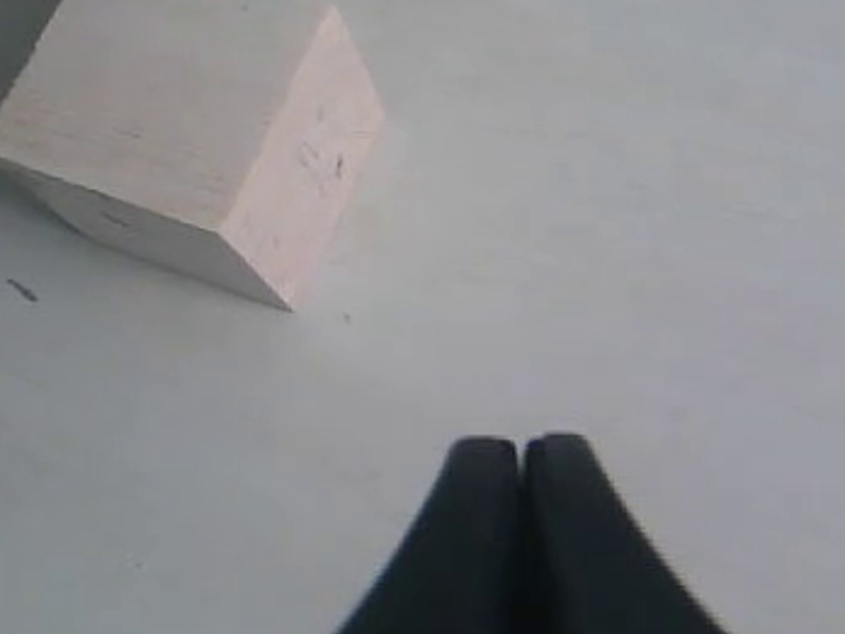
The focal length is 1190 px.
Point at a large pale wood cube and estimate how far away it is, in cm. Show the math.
Position in the image: (195, 117)
Edges: (42, 36), (351, 190)
Size in the image = sqrt((351 - 42)^2 + (190 - 36)^2) = 345 px
Real size: about 10.8 cm
Distance from the camera = focal length * real size / size in the image = 1190 * 10.8 / 345 = 37.3 cm
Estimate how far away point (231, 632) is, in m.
0.365
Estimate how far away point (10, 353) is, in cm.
40.9
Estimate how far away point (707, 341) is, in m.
0.384
